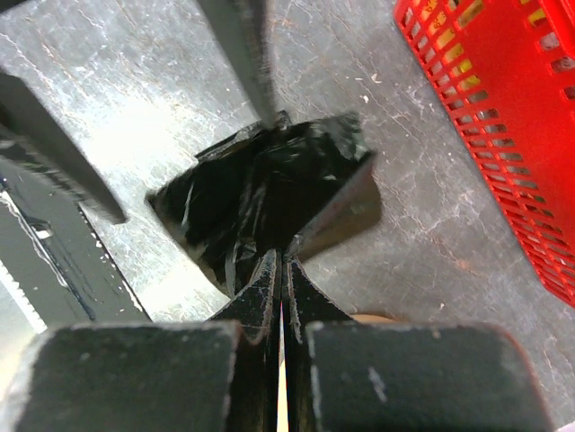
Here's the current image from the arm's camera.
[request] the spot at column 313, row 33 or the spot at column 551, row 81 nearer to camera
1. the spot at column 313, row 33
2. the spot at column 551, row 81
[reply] 2
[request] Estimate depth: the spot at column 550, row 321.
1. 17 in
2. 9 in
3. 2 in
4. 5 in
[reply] 1
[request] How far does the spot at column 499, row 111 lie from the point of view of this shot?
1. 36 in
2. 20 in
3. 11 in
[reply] 3
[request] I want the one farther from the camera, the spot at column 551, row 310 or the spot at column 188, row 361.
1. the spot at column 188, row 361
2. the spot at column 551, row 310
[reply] 2
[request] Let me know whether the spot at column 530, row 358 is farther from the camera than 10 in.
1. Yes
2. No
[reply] 1
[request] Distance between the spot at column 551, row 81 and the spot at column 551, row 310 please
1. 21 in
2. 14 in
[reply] 2
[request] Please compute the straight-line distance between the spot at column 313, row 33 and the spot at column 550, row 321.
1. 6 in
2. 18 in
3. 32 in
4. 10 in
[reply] 2
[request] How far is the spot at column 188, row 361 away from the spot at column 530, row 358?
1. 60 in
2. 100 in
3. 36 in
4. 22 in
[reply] 4
